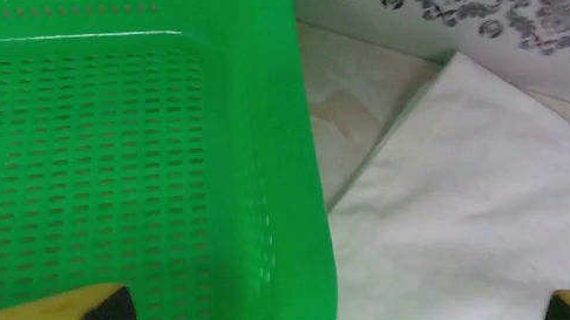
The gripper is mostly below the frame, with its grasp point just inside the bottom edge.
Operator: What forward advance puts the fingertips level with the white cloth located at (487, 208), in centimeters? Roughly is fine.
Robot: 15 centimeters
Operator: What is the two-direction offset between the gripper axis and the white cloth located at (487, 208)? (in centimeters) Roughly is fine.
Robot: right: 9 centimeters; down: 8 centimeters
